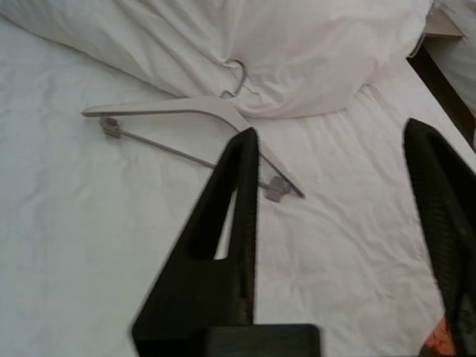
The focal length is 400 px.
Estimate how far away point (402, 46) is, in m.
1.064
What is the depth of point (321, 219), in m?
0.750
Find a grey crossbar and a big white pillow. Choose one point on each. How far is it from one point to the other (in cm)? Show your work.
Grey crossbar: at (167, 149), depth ≈ 75.5 cm
Big white pillow: at (246, 15), depth ≈ 78.2 cm
Offset in the image plane ≈ 30.4 cm
Depth offset = 78.2 − 75.5 = 2.7 cm
Distance = √(offset in the image plane² + depth offset²) = √(30.4² + 2.7²) = 30.5 cm
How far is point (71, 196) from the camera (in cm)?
63.8
